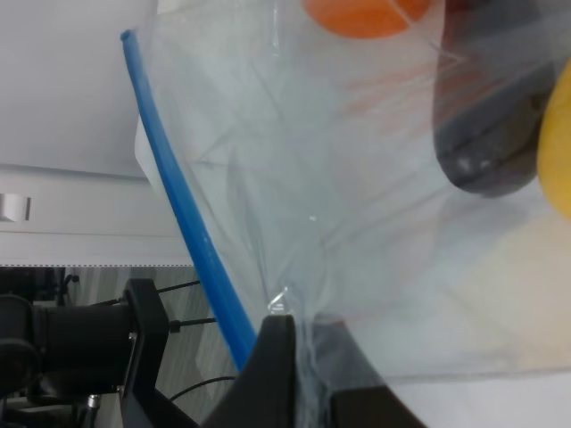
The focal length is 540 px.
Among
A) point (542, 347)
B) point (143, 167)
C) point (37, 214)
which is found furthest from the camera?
point (37, 214)

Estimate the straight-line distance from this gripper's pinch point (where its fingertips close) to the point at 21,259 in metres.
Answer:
1.599

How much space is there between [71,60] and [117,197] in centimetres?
68.4

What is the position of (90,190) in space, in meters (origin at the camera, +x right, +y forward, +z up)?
(-0.506, 1.406, 0.062)

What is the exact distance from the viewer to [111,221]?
1.517 meters

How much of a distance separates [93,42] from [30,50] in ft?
0.282

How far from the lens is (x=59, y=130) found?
90.6 centimetres

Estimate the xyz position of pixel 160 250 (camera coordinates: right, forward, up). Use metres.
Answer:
(-0.389, 1.663, -0.109)

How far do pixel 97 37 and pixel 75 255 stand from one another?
942 mm

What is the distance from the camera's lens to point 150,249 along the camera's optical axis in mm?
1651

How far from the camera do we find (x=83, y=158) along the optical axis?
3.173ft

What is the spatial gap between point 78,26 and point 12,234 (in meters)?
0.912

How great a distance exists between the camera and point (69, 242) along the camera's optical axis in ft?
5.074

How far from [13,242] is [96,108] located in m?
0.802

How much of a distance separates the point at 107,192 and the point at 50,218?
187mm

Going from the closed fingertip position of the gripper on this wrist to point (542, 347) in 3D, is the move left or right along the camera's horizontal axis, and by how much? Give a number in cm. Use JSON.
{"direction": "right", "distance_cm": 10.6}

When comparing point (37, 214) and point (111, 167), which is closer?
point (111, 167)

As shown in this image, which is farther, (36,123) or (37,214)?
(37,214)

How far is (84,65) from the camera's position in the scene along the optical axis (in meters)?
0.810

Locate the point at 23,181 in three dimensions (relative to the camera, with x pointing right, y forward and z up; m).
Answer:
(-0.643, 1.339, 0.081)

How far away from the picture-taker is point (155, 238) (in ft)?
5.362

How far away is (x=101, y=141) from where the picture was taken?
0.938 metres

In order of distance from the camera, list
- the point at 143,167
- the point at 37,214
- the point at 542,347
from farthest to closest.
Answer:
the point at 37,214 > the point at 143,167 > the point at 542,347

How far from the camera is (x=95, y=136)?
0.927 meters

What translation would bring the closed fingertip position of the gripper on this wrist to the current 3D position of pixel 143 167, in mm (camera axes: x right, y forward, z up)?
(-226, 725, 103)
